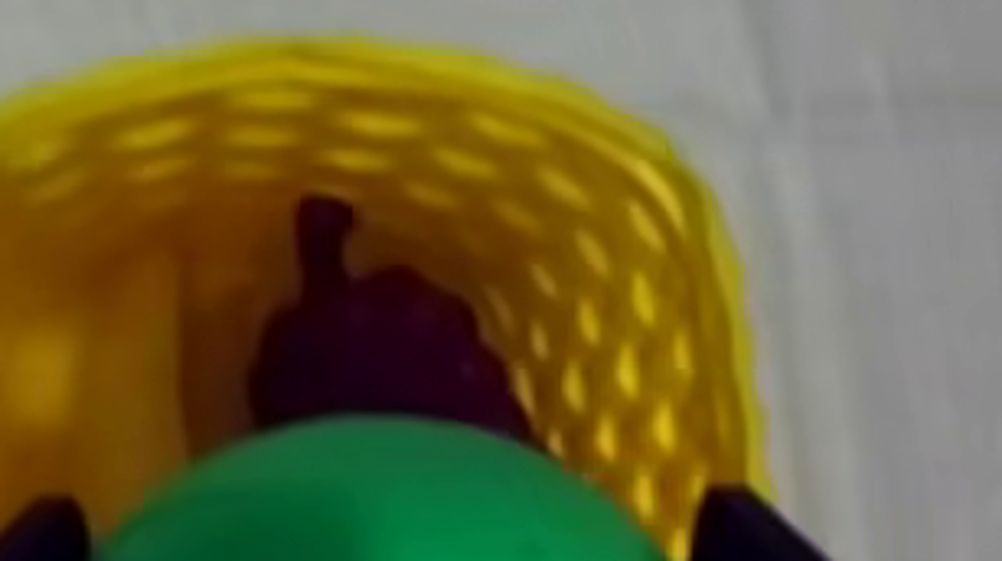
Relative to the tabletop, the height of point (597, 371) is 44 mm.
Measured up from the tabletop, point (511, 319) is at 23 mm.
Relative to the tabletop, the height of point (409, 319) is 46 mm.
